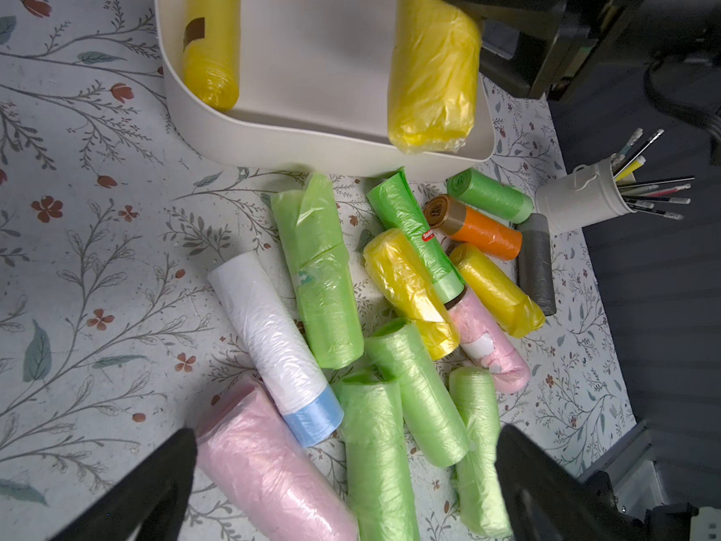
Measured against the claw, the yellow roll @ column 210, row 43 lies left.
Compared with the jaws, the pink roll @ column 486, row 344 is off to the right.
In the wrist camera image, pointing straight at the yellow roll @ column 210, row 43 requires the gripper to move up.
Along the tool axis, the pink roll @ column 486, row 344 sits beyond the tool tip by 208 millimetres.
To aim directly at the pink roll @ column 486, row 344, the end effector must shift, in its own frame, down.
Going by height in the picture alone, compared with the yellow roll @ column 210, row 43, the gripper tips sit lower.
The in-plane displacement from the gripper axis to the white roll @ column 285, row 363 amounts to 43 millimetres to the left and 72 millimetres down.
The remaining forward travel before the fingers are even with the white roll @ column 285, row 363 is 110 millimetres.
